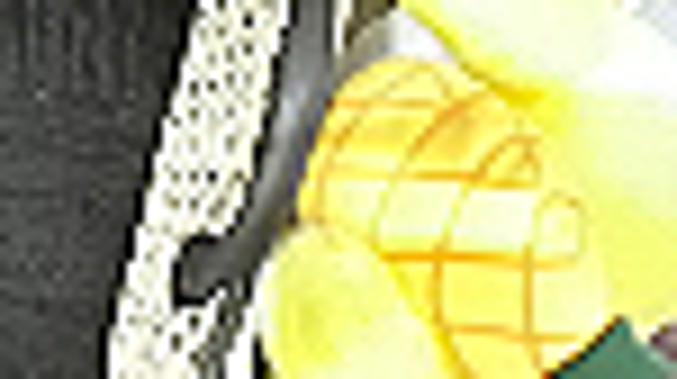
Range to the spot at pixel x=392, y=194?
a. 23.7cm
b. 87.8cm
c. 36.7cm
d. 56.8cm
a

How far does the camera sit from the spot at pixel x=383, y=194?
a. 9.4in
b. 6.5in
a

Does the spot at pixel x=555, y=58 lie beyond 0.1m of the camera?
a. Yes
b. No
a

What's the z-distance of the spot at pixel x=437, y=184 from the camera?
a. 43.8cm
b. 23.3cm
b

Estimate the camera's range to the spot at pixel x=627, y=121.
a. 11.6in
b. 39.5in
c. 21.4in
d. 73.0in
a

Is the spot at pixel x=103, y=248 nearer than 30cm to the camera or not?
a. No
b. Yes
a

